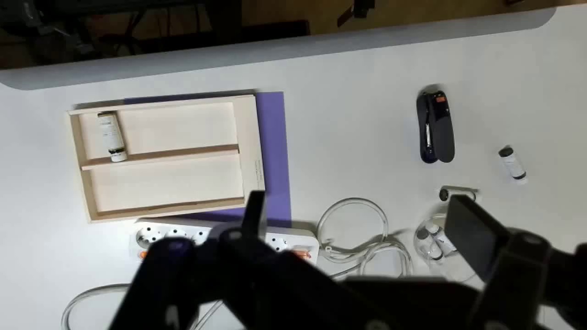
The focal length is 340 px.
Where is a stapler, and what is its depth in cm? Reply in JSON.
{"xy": [434, 123], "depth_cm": 58.0}
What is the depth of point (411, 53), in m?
0.605
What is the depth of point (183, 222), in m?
0.575
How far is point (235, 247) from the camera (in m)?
0.108
